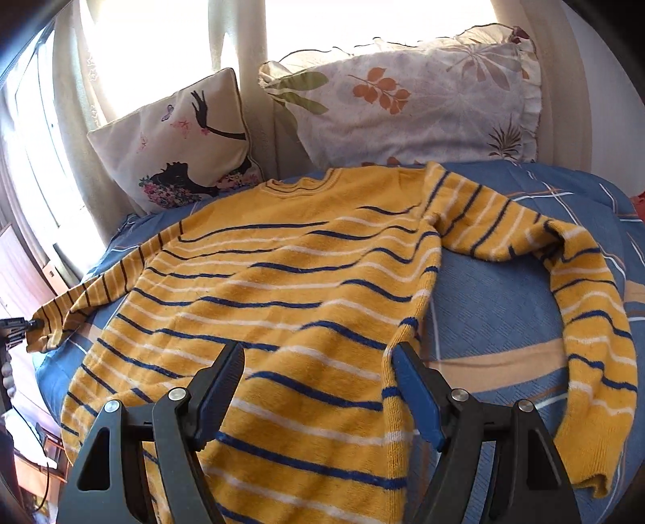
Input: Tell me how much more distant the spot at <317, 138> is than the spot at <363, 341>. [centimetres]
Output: 23.0 cm
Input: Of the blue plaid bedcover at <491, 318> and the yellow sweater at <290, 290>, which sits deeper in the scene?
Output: the yellow sweater
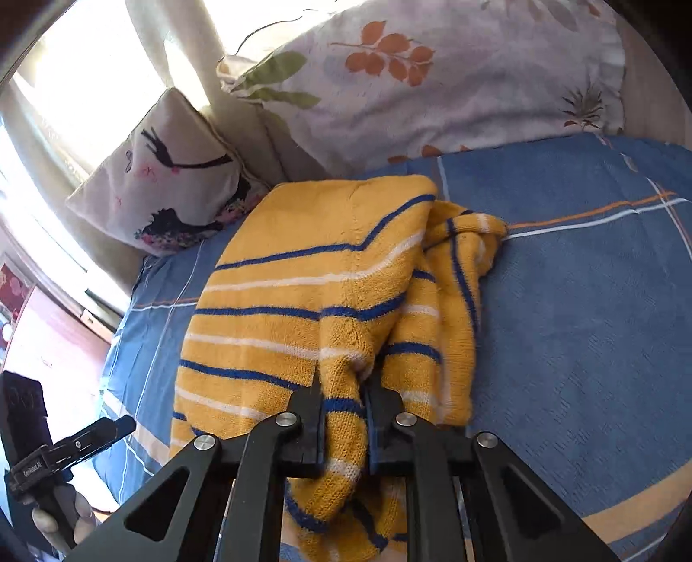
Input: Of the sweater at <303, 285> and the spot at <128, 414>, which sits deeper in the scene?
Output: the spot at <128, 414>
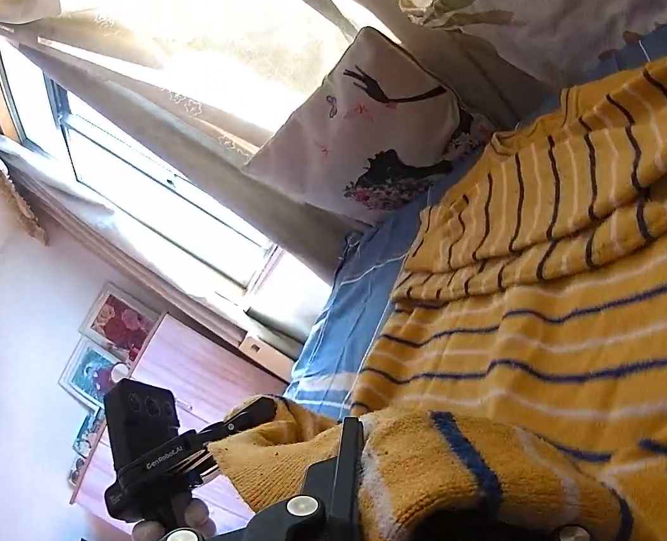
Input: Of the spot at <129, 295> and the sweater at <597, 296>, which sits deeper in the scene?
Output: the spot at <129, 295>
